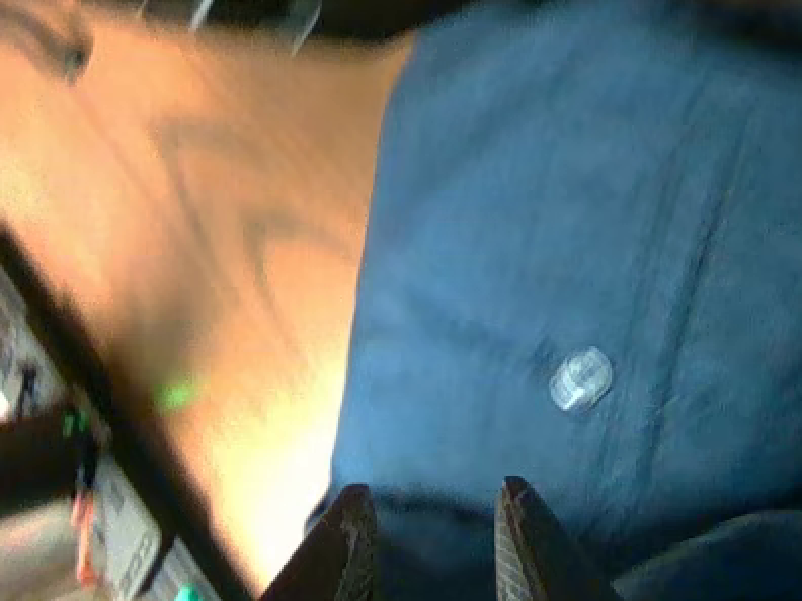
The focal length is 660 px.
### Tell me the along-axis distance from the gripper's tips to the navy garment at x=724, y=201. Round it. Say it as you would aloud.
Twelve centimetres

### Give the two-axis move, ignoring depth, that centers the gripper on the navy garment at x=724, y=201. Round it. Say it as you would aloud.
Nine centimetres to the right, one centimetre up

